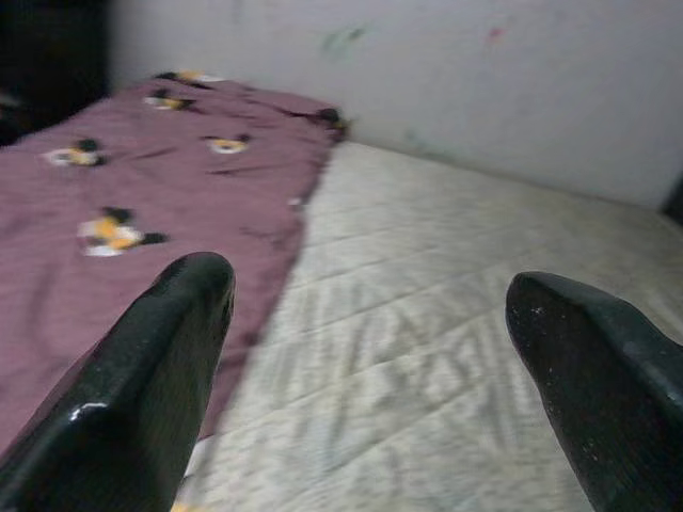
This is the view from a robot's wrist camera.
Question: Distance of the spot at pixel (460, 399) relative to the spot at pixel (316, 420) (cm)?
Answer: Estimated: 19.8 centimetres.

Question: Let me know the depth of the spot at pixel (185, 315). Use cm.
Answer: Around 7.2 centimetres.

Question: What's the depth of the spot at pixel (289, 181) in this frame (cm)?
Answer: Approximately 94.5 centimetres.

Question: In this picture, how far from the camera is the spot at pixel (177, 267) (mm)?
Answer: The camera is 89 millimetres from the spot at pixel (177, 267).

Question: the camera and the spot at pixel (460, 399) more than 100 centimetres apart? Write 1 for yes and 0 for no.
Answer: 0

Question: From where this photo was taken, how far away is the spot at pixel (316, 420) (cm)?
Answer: Its depth is about 49.6 centimetres.

